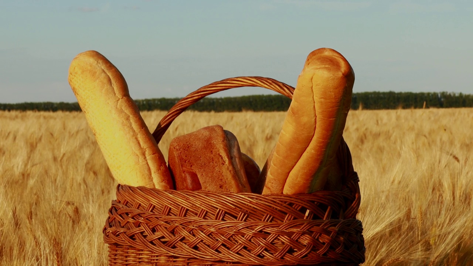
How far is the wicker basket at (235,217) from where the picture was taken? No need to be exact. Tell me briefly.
The depth is 98 centimetres.
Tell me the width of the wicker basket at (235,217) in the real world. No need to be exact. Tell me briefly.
Looks like 35 centimetres.
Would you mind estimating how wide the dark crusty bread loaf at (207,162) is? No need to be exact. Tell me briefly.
About 10 centimetres.
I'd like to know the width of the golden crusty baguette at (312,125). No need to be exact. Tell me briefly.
I'd estimate 8 centimetres.
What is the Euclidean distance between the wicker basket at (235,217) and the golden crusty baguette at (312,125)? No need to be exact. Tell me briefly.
Somewhere around 17 centimetres.
